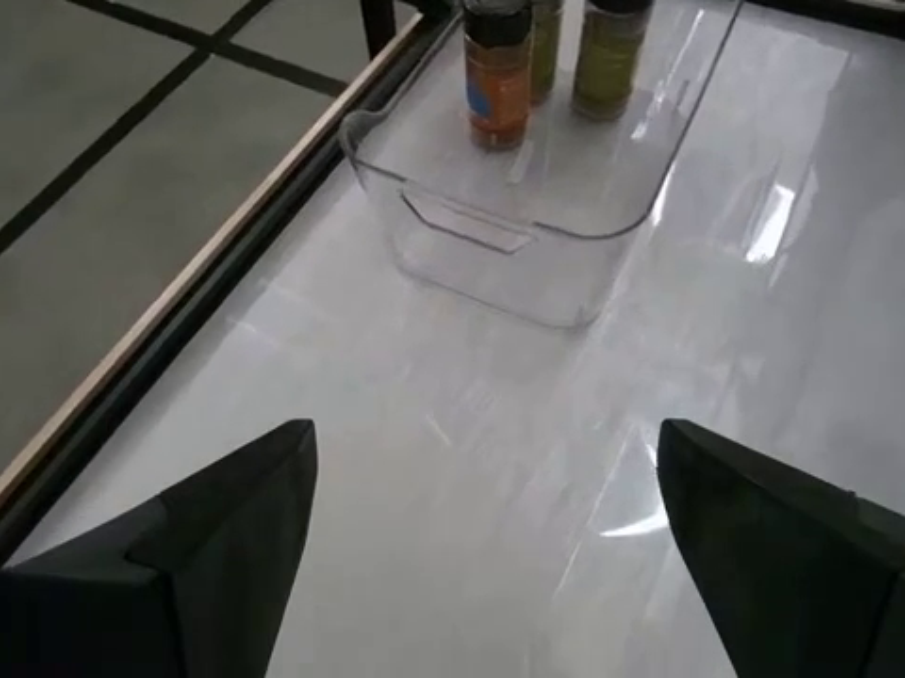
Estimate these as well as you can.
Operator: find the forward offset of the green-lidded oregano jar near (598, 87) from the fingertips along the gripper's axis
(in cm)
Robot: The remaining forward travel before the fingers are even with the green-lidded oregano jar near (598, 87) is 38.1 centimetres.
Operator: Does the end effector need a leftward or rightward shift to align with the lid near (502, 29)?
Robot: Horizontally, the lid near (502, 29) is offset from the gripper to the right.
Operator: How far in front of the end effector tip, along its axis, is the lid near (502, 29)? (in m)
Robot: Projected onto the approach axis, the distance from the fingertips to the lid near (502, 29) comes to 0.318 metres.
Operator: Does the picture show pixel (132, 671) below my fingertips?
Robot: Yes.
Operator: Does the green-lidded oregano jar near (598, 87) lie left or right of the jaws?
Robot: Relative to my fingers, the green-lidded oregano jar near (598, 87) is on my right.
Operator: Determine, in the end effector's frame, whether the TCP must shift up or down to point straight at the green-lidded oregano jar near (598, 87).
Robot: For pointing at the green-lidded oregano jar near (598, 87), the required vertical shift in the gripper frame is up.
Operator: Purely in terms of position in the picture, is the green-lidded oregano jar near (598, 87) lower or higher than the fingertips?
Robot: In the picture, the green-lidded oregano jar near (598, 87) appears higher than the fingertips.
